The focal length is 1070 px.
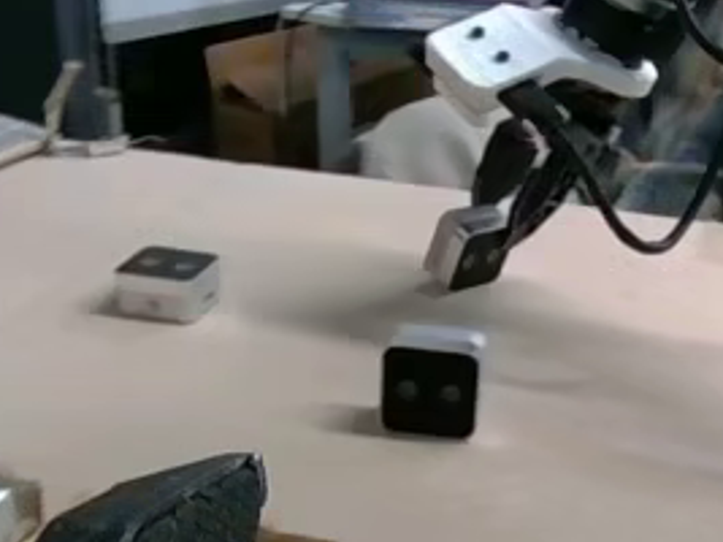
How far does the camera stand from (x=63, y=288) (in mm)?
561

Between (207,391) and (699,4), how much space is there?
0.902 ft

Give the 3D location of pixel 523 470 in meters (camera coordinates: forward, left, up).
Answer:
(0.404, -0.062, -0.077)

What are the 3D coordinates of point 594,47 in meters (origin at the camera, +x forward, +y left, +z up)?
(0.486, -0.105, 0.100)

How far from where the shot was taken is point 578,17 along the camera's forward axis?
49.0 centimetres

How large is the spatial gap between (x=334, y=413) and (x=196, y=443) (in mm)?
57

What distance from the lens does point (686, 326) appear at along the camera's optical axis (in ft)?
1.76

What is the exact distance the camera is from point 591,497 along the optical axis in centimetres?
38.6

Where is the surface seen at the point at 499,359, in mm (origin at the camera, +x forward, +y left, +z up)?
(493, -64, -42)

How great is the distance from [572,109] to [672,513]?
0.646 ft

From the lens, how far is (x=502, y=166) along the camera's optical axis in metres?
0.52

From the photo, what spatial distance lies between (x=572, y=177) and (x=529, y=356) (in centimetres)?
8.7

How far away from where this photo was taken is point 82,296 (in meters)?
0.55

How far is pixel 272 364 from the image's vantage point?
1.594ft

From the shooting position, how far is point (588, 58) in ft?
1.57

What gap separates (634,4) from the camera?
0.48m

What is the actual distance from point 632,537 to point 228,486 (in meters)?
0.30
